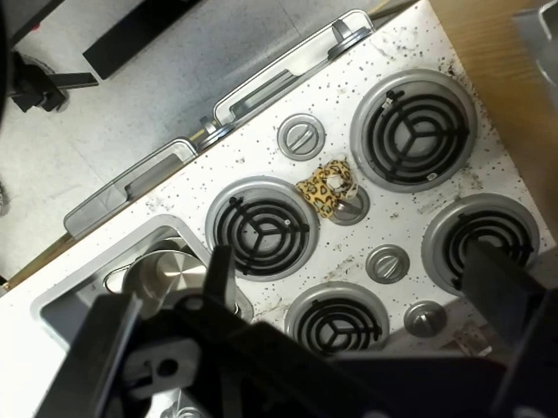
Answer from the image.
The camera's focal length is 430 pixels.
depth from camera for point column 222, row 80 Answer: 980 millimeters.
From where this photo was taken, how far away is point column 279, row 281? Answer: 522 millimeters.
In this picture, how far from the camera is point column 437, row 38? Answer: 407 millimeters.
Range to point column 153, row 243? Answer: 519 millimeters.
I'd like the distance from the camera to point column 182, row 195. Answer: 496 millimeters.
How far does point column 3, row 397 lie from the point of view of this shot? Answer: 616 millimeters.
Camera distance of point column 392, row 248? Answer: 501 millimeters.
